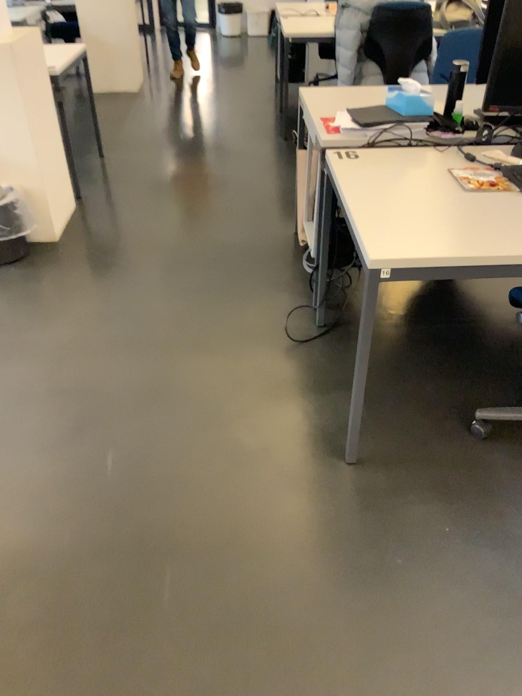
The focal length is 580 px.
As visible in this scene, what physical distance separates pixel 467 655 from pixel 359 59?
12.1 feet

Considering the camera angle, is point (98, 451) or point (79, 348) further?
point (79, 348)

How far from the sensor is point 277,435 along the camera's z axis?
1944 millimetres

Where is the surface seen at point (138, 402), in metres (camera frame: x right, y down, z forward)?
(-0.43, 0.22, 2.08)

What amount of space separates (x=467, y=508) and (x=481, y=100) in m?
1.27

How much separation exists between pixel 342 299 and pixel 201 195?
147 cm

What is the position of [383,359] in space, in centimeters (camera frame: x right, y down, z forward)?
(48, 7, 226)

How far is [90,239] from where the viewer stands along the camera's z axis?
123 inches

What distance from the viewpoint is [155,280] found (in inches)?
110

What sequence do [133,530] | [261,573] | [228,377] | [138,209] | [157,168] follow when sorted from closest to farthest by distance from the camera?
[261,573] < [133,530] < [228,377] < [138,209] < [157,168]

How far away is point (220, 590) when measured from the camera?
1489mm

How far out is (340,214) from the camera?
1709 millimetres

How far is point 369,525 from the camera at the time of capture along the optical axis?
1.65m

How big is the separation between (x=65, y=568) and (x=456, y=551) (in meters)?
1.05

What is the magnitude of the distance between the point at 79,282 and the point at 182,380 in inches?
36.2

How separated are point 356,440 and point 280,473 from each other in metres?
0.26

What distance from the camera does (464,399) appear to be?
2062 mm

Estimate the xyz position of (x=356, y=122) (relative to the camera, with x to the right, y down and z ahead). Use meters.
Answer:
(0.37, -0.85, 2.26)

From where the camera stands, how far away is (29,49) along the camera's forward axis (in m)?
2.88

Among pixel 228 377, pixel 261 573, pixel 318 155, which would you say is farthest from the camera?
pixel 318 155

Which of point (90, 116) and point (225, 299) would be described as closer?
point (225, 299)

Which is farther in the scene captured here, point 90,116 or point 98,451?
point 90,116

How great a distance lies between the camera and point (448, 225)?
1.55m
